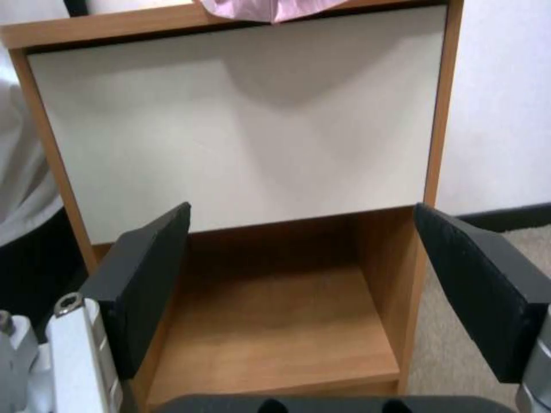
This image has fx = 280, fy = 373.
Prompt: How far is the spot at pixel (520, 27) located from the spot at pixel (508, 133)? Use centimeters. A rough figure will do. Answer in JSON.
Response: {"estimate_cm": 17}

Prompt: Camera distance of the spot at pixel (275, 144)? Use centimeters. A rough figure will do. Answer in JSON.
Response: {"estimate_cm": 27}

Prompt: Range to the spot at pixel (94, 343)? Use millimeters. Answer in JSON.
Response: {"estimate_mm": 68}

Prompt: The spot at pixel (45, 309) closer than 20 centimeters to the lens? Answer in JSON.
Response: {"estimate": false}

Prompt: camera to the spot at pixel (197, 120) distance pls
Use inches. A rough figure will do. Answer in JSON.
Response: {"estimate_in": 10}

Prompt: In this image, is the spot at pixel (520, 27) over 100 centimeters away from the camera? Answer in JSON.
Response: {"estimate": false}

